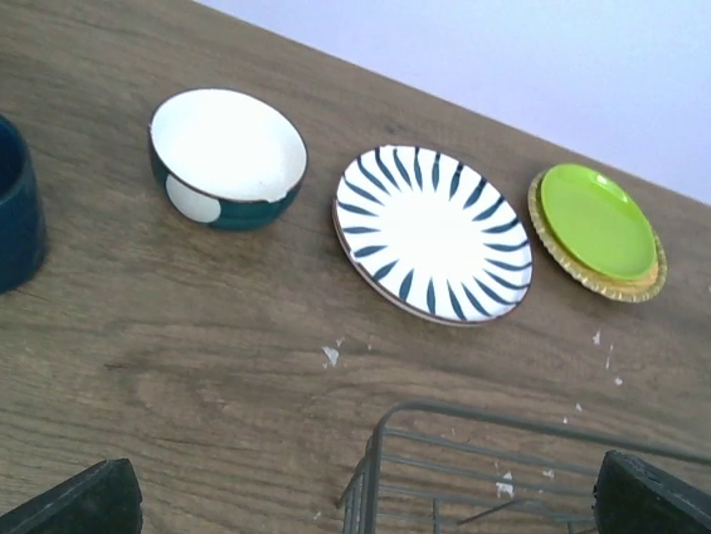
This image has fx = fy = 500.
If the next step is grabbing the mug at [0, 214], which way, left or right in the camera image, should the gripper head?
Left
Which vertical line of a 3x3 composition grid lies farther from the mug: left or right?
Right
